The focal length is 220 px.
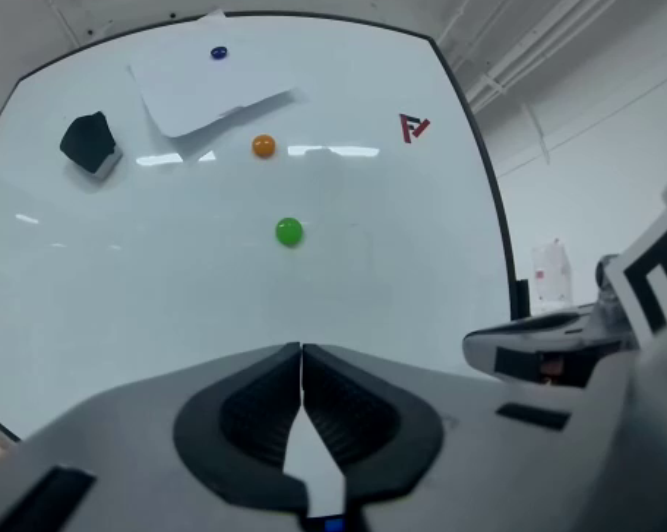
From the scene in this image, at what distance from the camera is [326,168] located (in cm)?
26.7

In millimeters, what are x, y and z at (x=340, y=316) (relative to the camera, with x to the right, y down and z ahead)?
(8, 58, 255)

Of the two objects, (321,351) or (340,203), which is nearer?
(321,351)

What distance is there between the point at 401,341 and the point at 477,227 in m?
0.207

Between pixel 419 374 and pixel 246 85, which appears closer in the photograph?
pixel 419 374

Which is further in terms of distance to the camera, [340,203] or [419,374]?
[340,203]

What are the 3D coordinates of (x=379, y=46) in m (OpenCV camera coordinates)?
(0.113, -0.442, 0.323)

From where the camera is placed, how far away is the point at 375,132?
0.953 feet

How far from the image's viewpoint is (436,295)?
0.285m

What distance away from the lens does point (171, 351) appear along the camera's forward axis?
20.8 centimetres

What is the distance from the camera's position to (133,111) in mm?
207

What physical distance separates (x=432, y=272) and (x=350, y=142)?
209 millimetres

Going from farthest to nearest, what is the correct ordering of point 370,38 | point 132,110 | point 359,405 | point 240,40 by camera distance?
point 370,38, point 240,40, point 132,110, point 359,405

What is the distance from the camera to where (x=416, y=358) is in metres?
0.271

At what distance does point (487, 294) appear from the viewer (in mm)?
307

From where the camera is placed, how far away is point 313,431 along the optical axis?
9.34 inches

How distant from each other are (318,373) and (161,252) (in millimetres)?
234

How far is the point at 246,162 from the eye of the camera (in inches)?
9.62

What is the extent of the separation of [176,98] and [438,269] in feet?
1.474

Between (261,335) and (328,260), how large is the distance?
0.113 m

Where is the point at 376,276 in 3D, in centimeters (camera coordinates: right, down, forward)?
(5.2, 1.4, 26.9)

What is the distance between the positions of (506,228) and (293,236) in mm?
352

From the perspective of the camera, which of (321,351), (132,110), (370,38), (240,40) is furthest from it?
(370,38)
